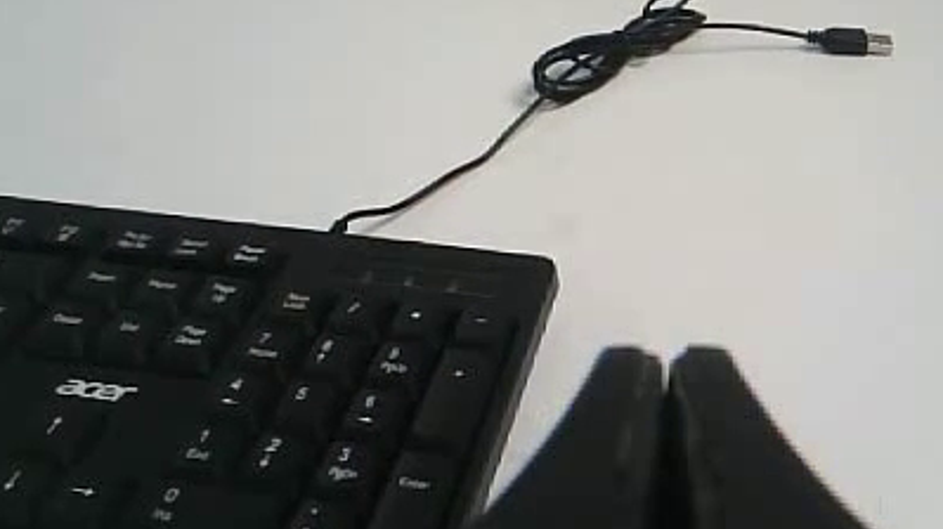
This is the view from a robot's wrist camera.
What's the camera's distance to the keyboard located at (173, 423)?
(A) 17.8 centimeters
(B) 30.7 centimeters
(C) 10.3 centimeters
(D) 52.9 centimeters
B
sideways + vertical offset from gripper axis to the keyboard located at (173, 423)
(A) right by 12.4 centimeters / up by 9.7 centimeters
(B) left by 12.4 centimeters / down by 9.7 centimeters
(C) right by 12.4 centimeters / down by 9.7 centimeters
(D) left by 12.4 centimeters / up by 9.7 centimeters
B
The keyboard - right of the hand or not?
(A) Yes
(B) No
B
